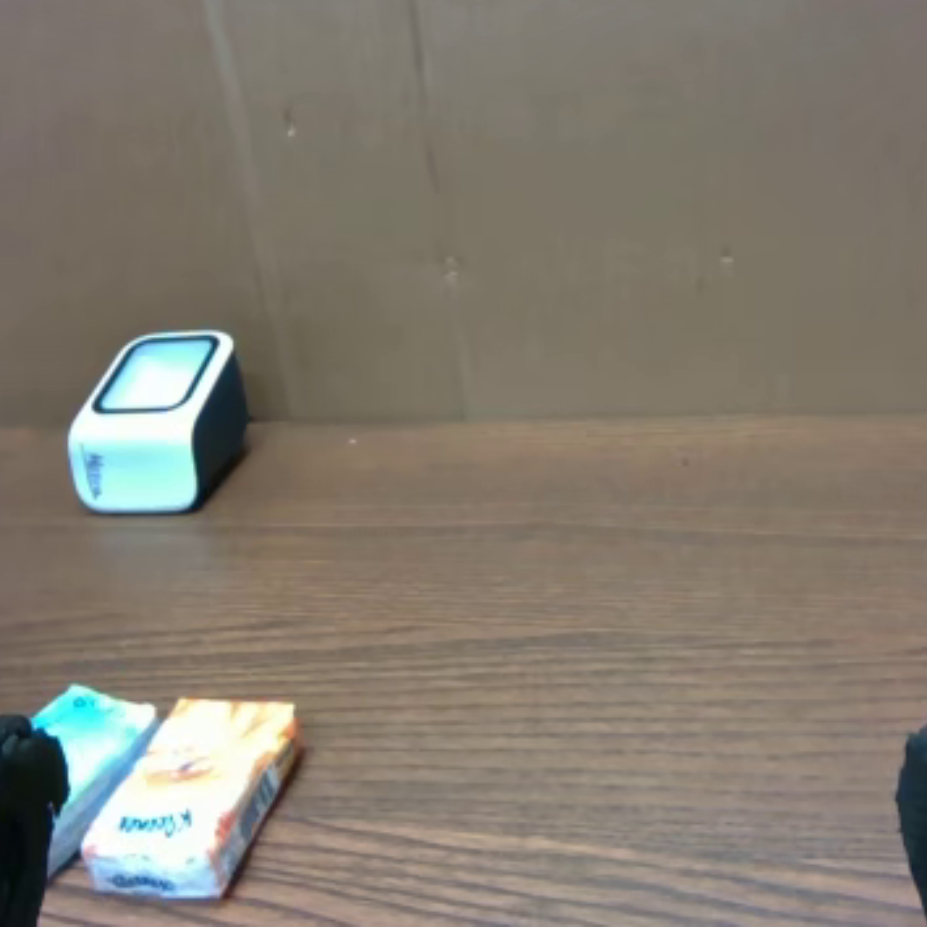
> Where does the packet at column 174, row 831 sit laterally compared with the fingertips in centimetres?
left 11.1
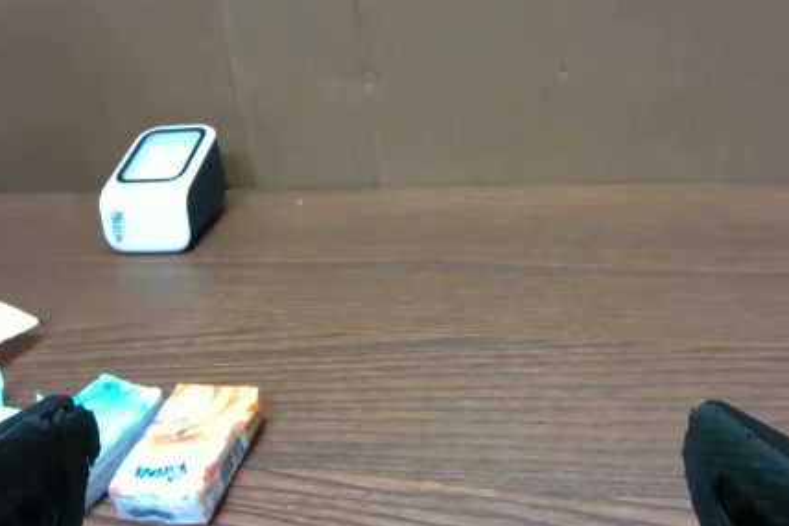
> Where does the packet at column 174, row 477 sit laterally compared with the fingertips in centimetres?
left 11.1
